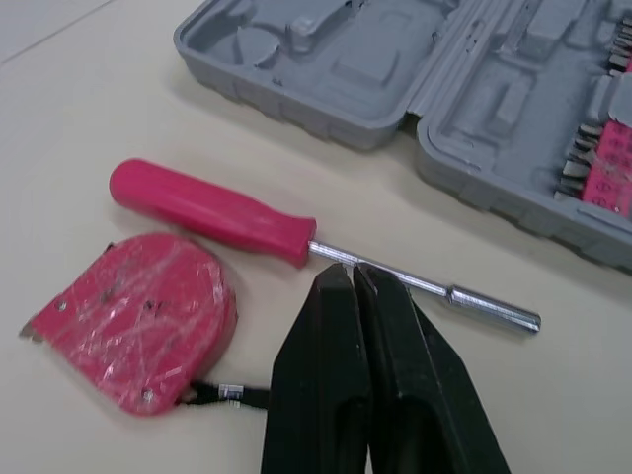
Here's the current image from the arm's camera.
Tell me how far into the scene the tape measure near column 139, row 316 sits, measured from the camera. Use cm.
about 12.9cm
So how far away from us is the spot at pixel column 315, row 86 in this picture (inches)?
about 7.6in
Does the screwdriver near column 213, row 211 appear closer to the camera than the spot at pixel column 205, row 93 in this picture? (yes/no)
yes
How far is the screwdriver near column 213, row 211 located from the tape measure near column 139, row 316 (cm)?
about 4.5cm
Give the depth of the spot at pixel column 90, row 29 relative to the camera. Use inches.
about 8.8in
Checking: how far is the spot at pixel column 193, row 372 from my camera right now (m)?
about 0.127m
